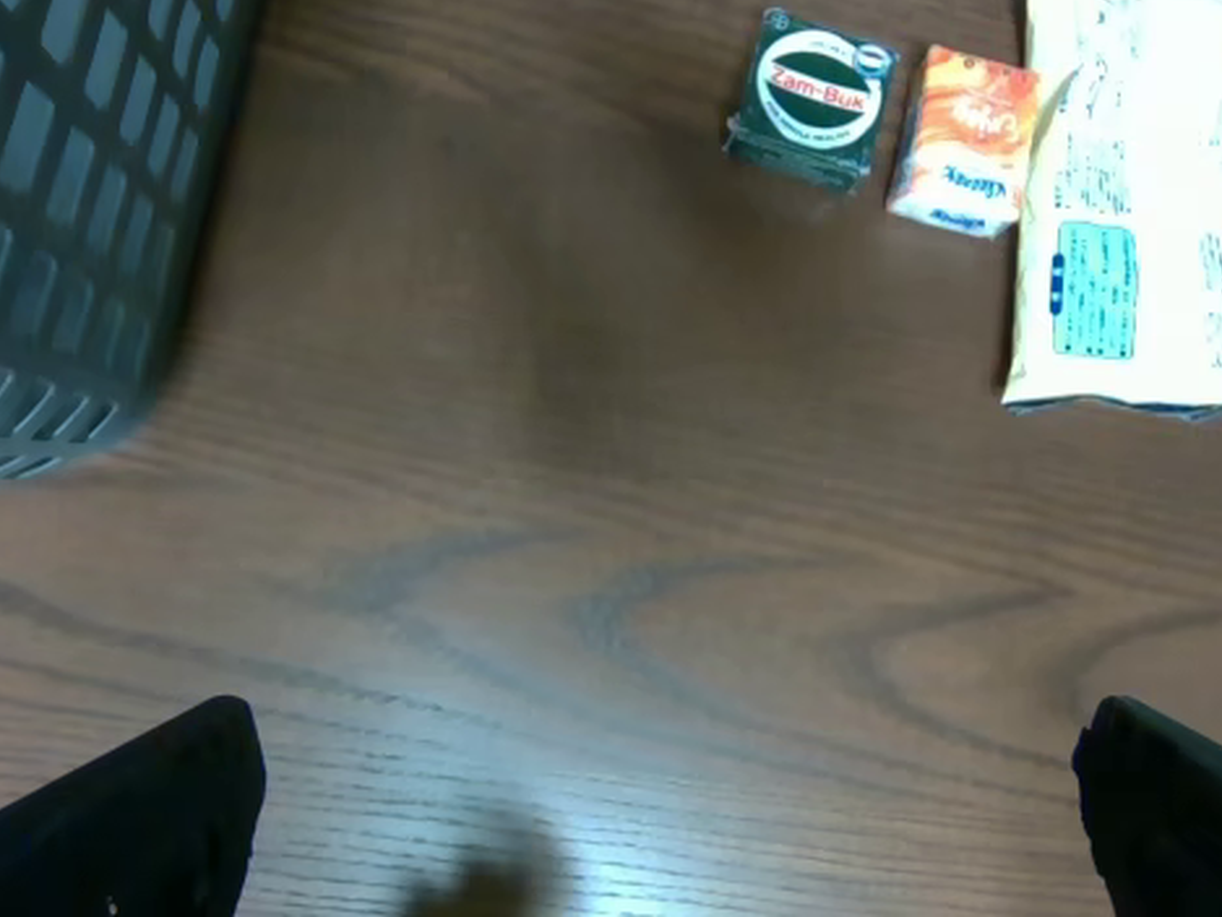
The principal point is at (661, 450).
From the gripper camera's point of view, where exactly is the green packet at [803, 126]? Please answer with x, y, z in centimeters using the axes x right, y down, z forward. (6.0, -13.8, 36.0)
